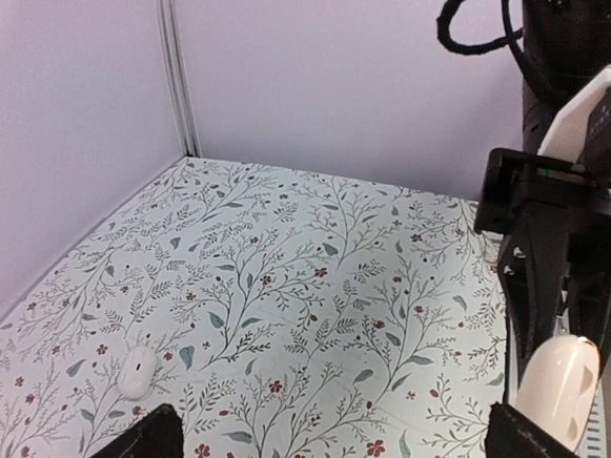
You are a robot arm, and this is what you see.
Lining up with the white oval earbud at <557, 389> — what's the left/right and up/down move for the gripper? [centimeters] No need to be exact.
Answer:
right by 8 centimeters; up by 0 centimeters
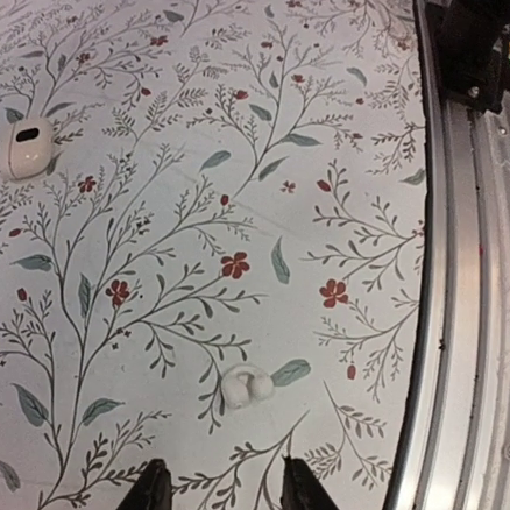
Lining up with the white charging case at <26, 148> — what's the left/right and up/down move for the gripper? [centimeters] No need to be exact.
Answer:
left by 15 centimeters; up by 6 centimeters
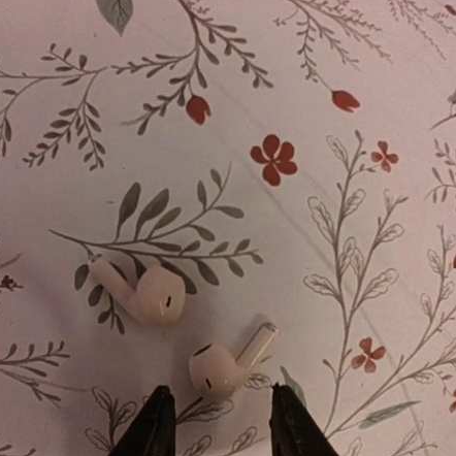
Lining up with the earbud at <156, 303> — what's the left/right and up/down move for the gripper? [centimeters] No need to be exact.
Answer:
left by 2 centimeters; up by 3 centimeters
